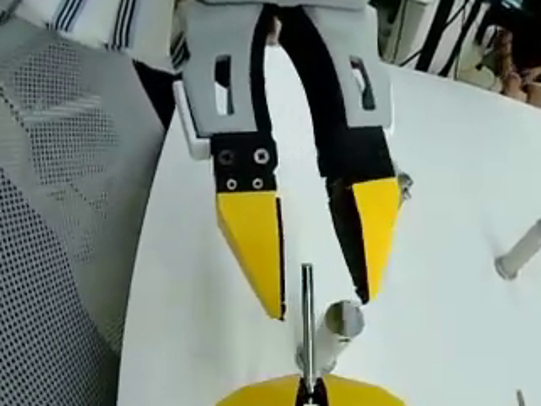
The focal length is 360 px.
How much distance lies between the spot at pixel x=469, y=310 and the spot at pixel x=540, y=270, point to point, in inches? Approximately 4.7 in.
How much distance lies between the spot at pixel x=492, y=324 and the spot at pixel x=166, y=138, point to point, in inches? Approximately 13.2 in.
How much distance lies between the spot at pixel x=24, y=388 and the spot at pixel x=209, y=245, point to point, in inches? Approximately 6.4 in.
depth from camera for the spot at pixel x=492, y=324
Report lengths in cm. 23.5 cm, roughly.
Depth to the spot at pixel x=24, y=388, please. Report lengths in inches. Somewhere near 5.6 in.
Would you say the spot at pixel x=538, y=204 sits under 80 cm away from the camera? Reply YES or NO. YES
